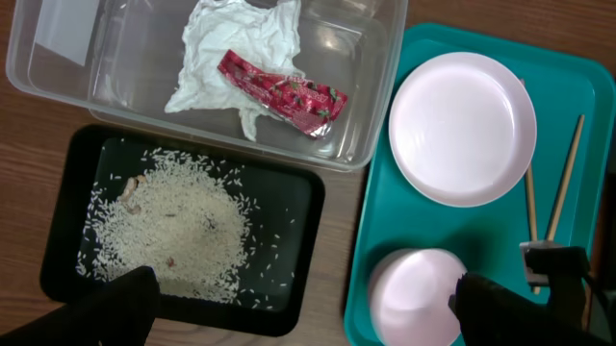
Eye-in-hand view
Is the closest approach of the TCP's axis to the black tray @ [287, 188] within 5 cm? Answer yes or no. -> no
Along the approach vector, what's the offset from the TCP to the white bowl @ [463, 121]? Measure in cm. Digits only. -> 31.0
In the left-right direction, how far is the white bowl @ [463, 121] from the fingers? Measure in cm. -> right 19.4
What forward distance along the gripper's pointing direction separates the fingertips from the red wrapper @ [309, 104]? Measure in cm. Digits only. -> 26.6
Quick check: fingertips to the black tray, along the approach axis, how far? Measure in cm. Digits only. -> 25.8
Gripper pointing at the red wrapper with under 2 cm of offset from its axis? Answer yes or no. -> yes
